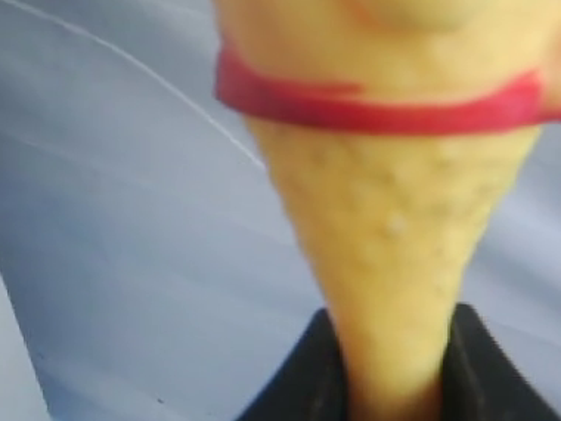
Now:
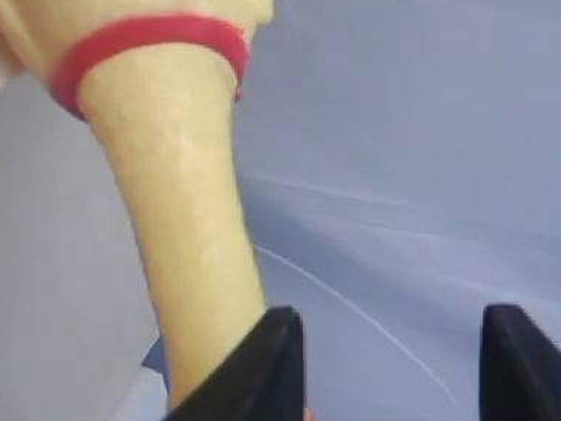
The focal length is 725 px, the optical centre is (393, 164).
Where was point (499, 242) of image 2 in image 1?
hidden
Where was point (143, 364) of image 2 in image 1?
out of view
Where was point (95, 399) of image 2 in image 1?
out of view
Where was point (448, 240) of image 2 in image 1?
hidden
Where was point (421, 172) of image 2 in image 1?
out of view
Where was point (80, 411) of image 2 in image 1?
out of view
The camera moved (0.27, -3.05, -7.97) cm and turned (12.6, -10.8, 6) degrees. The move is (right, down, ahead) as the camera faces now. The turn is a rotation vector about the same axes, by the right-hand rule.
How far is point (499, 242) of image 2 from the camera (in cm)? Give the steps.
Same point in image 1: hidden, so can't triangulate
Depth by eye: about 61.7 cm
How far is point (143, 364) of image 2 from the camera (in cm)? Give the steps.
Same point in image 1: out of view, so can't triangulate
Depth by eye: about 70.5 cm
